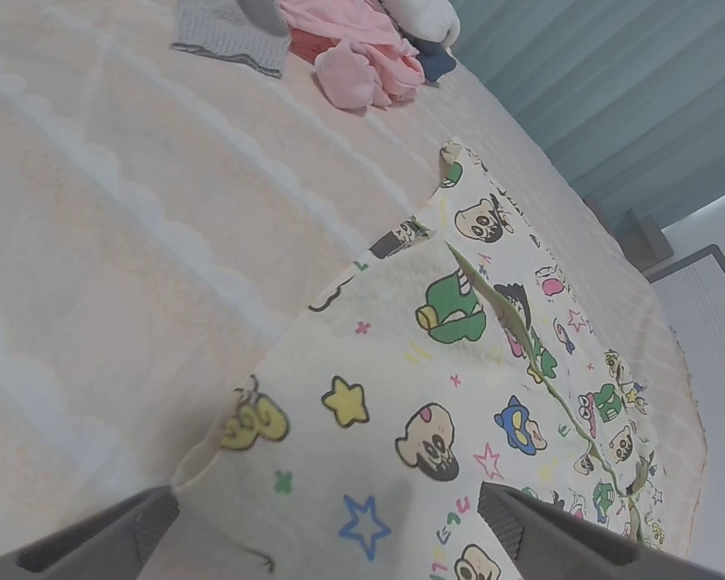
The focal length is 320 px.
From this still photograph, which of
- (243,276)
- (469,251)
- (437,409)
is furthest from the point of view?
(469,251)

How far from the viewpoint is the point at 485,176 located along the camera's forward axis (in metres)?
0.383

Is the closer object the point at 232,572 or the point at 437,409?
the point at 232,572

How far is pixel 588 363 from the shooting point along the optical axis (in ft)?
1.138

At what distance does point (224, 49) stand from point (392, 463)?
0.961 feet

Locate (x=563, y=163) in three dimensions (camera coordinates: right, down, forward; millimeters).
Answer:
(944, -609, 1354)

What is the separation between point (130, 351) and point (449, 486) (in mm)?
151

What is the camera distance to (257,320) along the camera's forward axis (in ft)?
0.403

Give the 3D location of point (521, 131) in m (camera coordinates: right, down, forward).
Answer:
(0.535, -0.539, 0.987)

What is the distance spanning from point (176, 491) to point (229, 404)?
3.4 cm

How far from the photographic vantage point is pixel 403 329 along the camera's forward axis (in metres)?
0.163

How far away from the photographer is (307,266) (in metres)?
0.153

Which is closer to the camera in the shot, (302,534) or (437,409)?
(302,534)

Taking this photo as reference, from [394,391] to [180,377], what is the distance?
91mm

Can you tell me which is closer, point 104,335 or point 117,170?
point 104,335

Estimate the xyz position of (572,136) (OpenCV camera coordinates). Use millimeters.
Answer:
(947, -708, 1262)

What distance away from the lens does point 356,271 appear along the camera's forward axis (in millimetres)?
170

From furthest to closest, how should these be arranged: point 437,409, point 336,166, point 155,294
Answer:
point 336,166 → point 437,409 → point 155,294

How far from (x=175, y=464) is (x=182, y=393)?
0.023 m

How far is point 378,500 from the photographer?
0.110 m

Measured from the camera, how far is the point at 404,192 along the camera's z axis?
24.5cm

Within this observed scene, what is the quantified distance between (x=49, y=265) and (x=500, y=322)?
0.841 feet

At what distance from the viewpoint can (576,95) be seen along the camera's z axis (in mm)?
1142
